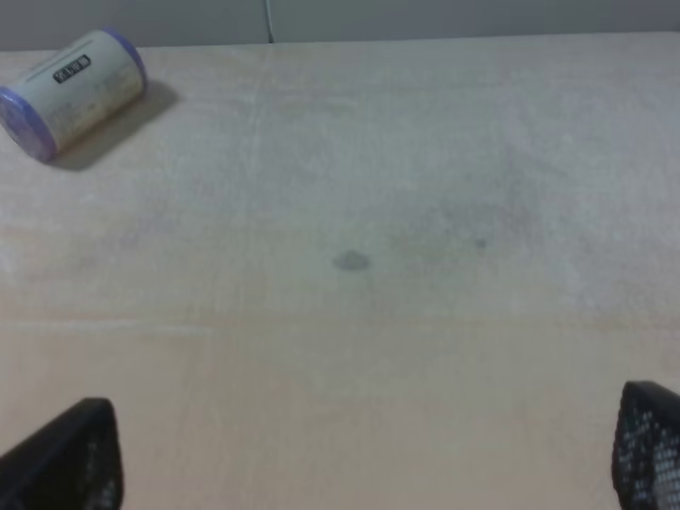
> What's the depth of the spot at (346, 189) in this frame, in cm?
~52.5 cm
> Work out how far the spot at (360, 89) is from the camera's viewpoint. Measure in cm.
~61.5 cm
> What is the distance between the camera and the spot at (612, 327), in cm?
~43.0 cm
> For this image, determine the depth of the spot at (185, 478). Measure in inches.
~14.6 in
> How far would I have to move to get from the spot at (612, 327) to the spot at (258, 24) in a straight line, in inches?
~17.6 in
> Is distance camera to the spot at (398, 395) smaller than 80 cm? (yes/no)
yes
